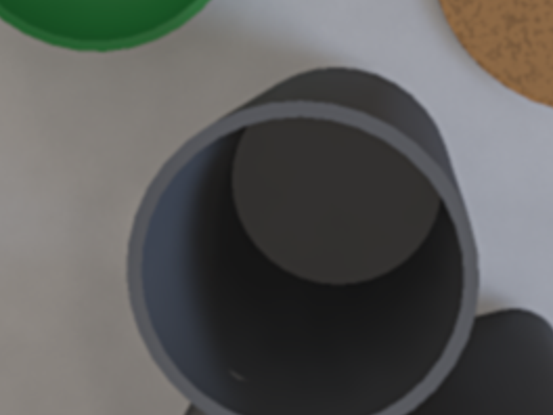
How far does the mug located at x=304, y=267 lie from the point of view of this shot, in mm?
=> 256 mm
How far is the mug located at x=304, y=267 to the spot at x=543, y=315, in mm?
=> 76 mm
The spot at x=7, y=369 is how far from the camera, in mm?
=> 283 mm
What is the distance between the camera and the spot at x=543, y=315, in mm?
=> 253 mm
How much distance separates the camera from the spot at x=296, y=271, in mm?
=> 257 mm
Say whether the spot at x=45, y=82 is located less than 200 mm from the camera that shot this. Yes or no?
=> No
